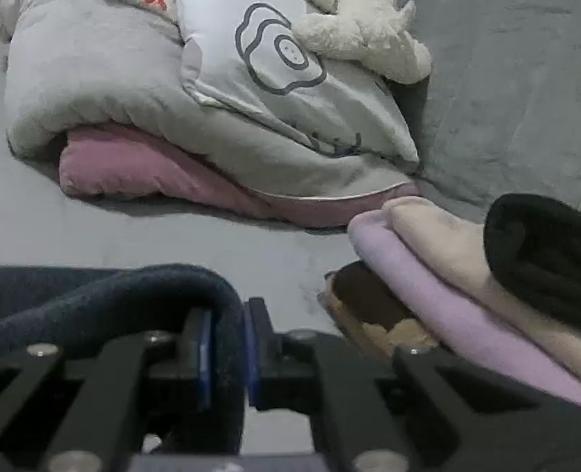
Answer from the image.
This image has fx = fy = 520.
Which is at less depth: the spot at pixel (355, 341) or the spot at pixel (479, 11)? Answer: The spot at pixel (355, 341) is the nearer one.
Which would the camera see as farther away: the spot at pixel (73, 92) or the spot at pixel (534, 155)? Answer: The farther one is the spot at pixel (534, 155).
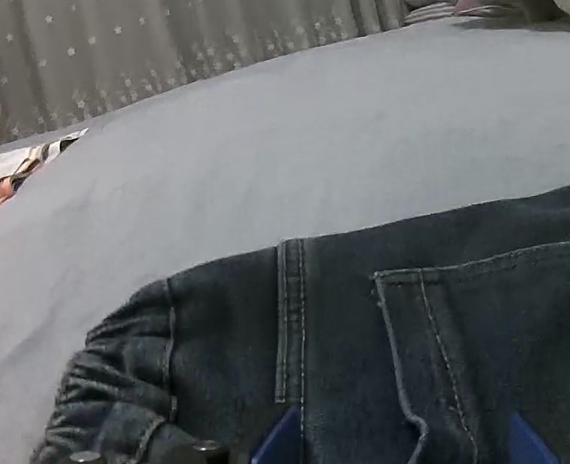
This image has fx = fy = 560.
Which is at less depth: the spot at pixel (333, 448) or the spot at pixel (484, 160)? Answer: The spot at pixel (333, 448) is the nearer one.
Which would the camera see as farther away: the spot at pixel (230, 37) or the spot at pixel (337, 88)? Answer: The farther one is the spot at pixel (230, 37).
